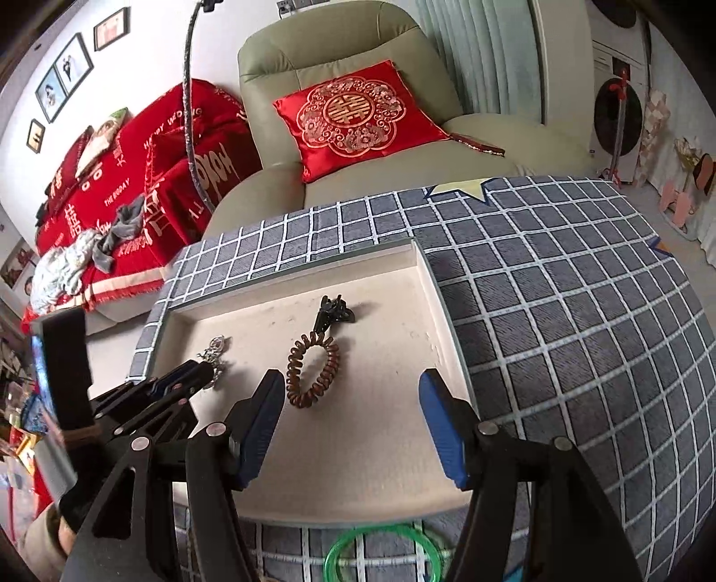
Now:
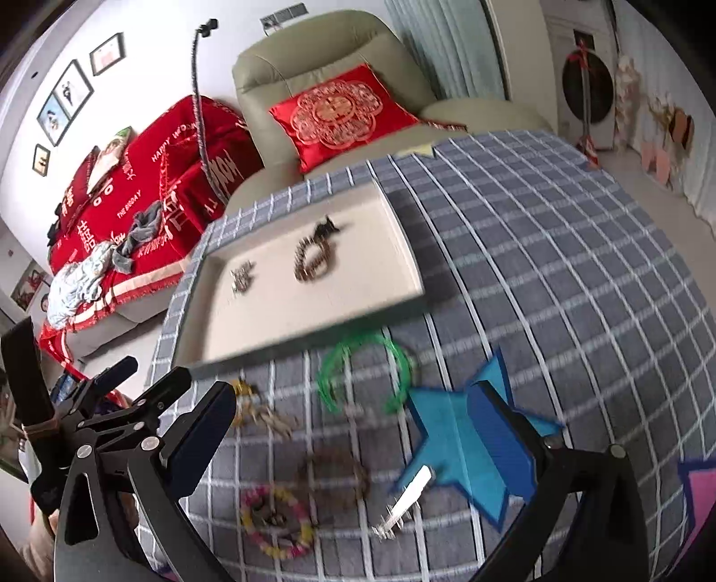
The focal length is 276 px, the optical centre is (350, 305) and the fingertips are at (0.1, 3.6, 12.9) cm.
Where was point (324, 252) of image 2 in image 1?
[332, 365]
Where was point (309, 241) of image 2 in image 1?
[310, 342]
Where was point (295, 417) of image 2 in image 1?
out of view
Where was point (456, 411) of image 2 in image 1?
out of view
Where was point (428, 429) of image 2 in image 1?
out of view
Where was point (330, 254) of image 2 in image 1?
[340, 363]
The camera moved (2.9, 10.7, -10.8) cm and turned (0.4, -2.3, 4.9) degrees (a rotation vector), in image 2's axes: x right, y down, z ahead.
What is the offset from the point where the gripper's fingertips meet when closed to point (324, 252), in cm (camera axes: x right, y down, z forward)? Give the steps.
Match in image 1: (332, 365)
Lens distortion: small
With the camera's turn undone = (332, 365) rotated by (-0.4, 2.3, -4.9) degrees = (348, 368)
Shift in y = 368 − 252 = 116 px
Pixels from centre = 368 − 305 = 63 px
Depth = (focal length × move down − pixels from centre × move ahead) ÷ shift = (276 × 10.7 − 63 × (-10.8)) ÷ 116 = (2953.2 − (-680.4)) ÷ 116 = 3633.6 ÷ 116 = 31.3 cm
Right of the camera = (x − centre x) × depth ÷ focal length = (324 − 350) × 31.3 ÷ 276 = -2.9 cm
Down from the camera = (y − centre y) × depth ÷ focal length = (252 − 305) × 31.3 ÷ 276 = -6.0 cm
Offset = (right, down, depth) − fingertips = (-2.9, -6.0, 31.3) − (0.1, 3.6, 12.9) = (-3.0, -9.6, 18.4) cm
Between the fingers? no
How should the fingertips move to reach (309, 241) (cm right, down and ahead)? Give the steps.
Match in image 1: (310, 342)
Lens distortion: small
With the camera's turn undone = (310, 342) rotated by (-0.4, 2.3, -4.9) degrees = (325, 347)
Shift in y = 347 − 241 = 106 px
Pixels from centre = 347 − 305 = 42 px
Depth = (focal length × move down − pixels from centre × move ahead) ÷ shift = (276 × 10.7 − 42 × (-10.8)) ÷ 106 = (2953.2 − (-453.6)) ÷ 106 = 3406.8 ÷ 106 = 32.1 cm
Right of the camera ≈ -4.9 cm
Down from the camera ≈ -7.6 cm
Offset = (right, down, depth) − fingertips = (-4.9, -7.6, 32.1) − (0.1, 3.6, 12.9) = (-5.0, -11.2, 19.2) cm
Between the fingers? no
